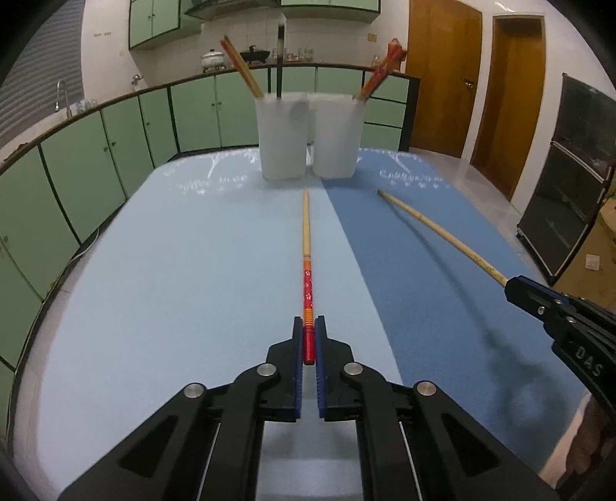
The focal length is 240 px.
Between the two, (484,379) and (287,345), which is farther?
(484,379)

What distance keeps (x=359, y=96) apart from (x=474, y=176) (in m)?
2.349

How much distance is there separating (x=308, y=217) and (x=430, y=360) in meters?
0.186

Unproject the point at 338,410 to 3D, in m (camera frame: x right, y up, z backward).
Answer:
(0.009, -0.046, -0.062)

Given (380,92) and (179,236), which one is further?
(380,92)

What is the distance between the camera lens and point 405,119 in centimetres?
157.8

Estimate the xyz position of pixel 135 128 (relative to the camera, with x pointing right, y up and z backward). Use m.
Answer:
(-1.260, 0.974, -1.164)

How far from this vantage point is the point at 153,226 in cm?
25.1

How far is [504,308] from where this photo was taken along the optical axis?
17.3cm

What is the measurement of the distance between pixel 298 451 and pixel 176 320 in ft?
0.429

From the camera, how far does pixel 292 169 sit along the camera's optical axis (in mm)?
320

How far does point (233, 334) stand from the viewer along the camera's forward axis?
0.159m

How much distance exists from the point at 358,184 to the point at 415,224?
111mm

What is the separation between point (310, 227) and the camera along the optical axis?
0.247 m

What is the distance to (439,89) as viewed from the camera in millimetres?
1690

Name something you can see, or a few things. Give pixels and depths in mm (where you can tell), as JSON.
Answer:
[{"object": "red-handled chopstick", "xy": [306, 247], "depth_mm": 216}, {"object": "dark cabinet", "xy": [566, 185]}, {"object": "light blue mat", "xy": [173, 270], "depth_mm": 200}]

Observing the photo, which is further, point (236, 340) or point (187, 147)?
point (187, 147)

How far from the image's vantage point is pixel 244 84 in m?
1.450
